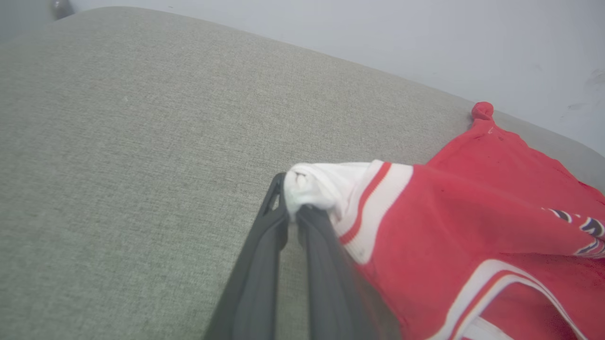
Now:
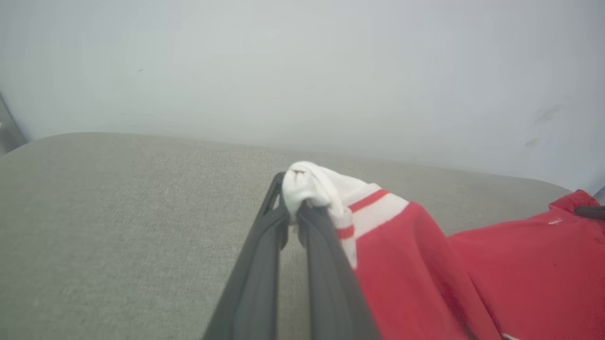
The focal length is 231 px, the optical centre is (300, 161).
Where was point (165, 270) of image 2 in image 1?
[229, 102]
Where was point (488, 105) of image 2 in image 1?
[543, 51]
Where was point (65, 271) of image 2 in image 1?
[147, 86]
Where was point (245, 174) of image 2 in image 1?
[293, 58]
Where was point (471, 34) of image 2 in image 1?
out of view
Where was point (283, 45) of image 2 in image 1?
out of view
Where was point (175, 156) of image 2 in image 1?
[229, 34]
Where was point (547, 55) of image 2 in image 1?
out of view
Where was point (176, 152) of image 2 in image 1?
[229, 32]
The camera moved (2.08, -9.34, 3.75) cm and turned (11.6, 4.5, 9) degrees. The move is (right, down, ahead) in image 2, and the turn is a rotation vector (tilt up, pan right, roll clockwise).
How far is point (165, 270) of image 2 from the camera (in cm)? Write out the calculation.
Same point in image 1: (229, 102)
Lens distortion: small
With the camera's turn undone = (229, 102) rotated by (-11.6, -4.5, -9) degrees = (206, 162)
Parallax in y = 162 - 270 = -108 px
Pixels from centre = 162 - 161 = 1 px
Depth = (focal length * move down - pixels from centre * move ahead) / parallax = (231 * (-9.34) - 1 * 3.75) / (-108) = (-2157.54 - 3.75) / (-108) = -2161.29 / (-108) = 20.0 cm
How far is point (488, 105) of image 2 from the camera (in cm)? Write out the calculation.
Same point in image 1: (543, 51)
Lens distortion: too large to triangulate
Estimated depth ~ 58.1 cm
